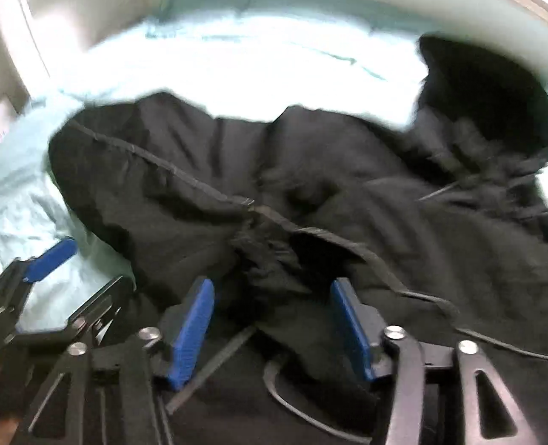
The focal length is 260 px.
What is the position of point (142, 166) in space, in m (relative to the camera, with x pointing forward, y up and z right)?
(0.208, 0.050, -0.118)

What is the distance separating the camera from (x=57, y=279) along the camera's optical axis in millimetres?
176

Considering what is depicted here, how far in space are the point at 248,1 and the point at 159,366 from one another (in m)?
0.750

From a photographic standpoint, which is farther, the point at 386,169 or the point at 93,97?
the point at 93,97

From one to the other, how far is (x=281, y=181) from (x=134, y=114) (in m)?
0.190

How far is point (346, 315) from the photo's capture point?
0.079m

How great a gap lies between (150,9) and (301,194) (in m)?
0.925

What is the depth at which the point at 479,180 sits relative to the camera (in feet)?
0.569

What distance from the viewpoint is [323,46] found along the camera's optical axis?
0.339 m

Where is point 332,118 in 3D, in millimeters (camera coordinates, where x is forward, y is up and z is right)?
(207, 89, 50)

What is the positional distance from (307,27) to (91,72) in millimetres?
496

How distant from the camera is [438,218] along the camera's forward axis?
0.161 m

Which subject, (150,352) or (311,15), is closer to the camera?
(150,352)

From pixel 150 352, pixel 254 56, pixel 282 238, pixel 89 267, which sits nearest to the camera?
pixel 150 352

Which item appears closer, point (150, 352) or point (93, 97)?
point (150, 352)

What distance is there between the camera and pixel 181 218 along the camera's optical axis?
184mm

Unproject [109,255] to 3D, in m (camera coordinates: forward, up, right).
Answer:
(0.191, -0.029, -0.141)

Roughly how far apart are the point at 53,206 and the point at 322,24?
53.0 cm

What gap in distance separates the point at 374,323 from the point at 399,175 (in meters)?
0.151

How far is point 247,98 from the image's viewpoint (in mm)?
278

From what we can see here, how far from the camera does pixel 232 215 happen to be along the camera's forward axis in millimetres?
179

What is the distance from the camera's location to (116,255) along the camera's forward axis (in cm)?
19.1

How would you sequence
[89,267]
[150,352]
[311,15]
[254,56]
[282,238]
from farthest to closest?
[311,15] → [254,56] → [89,267] → [282,238] → [150,352]
